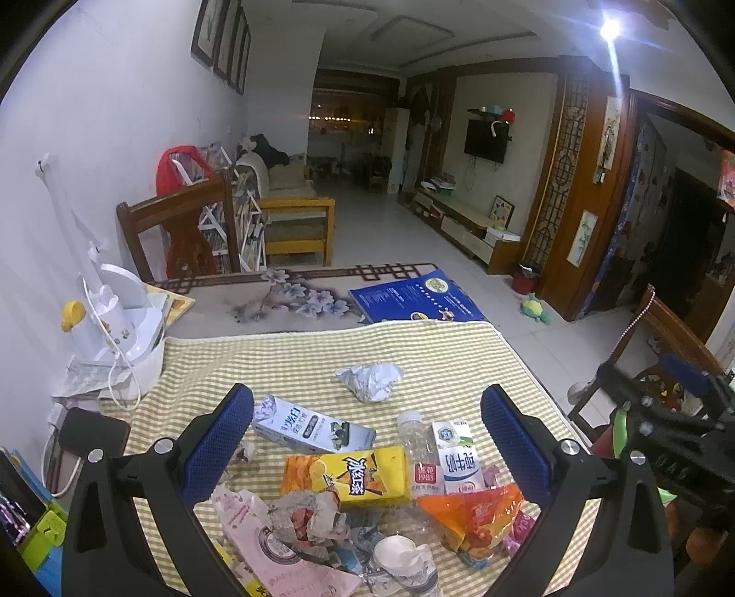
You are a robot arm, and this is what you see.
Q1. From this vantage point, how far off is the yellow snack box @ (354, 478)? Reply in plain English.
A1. Approximately 23.7 cm.

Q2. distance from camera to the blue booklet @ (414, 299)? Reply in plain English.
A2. 61.5 cm.

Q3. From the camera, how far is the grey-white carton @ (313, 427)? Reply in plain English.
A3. The camera is 31.2 cm from the grey-white carton @ (313, 427).

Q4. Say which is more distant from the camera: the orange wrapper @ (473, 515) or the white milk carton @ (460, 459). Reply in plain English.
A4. Looks like the white milk carton.

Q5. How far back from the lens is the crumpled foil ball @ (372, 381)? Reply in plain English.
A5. Looks like 37.3 cm.

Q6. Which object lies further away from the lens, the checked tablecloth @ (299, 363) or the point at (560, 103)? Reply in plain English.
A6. The point at (560, 103) lies farther out.

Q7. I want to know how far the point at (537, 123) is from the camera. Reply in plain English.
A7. Close to 194.3 cm.

